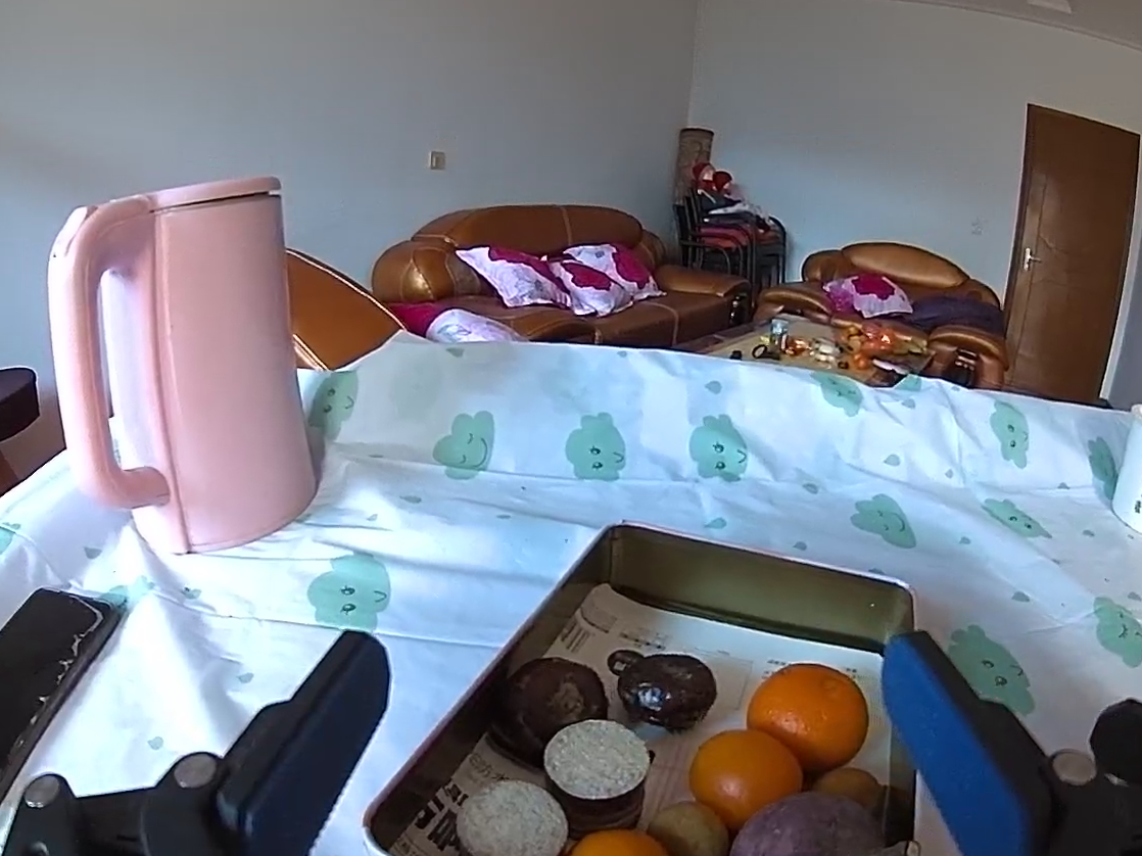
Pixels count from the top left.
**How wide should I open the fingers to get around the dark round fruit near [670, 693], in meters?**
It measures about 0.039 m.

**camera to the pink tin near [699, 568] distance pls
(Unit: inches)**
Roughly 11.8 in.

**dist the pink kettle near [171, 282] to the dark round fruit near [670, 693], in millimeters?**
The distance is about 322 mm.

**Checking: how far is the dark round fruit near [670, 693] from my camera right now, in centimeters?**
22.9 cm, roughly.

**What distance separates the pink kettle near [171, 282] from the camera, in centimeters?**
It's 25.7 cm away.

